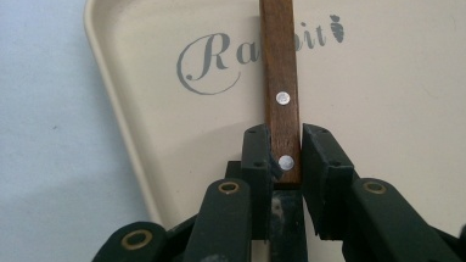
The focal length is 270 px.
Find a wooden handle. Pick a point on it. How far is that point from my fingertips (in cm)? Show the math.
Where the fingertips would meet: pixel (280, 161), depth ≈ 11.4 cm
Wooden handle: pixel (280, 89), depth ≈ 10.1 cm
Ahead = object depth − fingertip depth = 10.1 − 11.4 = -1.3 cm
Right of the fingertips ≈ -0.1 cm
Down from the fingertips ≈ -2.8 cm
Straight-line distance = √(ahead² + right² + down²) = √((-1.3)² + (-0.1)² + (-2.8)²) = 3.1 cm
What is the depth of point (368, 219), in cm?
6.2
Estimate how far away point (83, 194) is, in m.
0.095
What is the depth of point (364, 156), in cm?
12.8
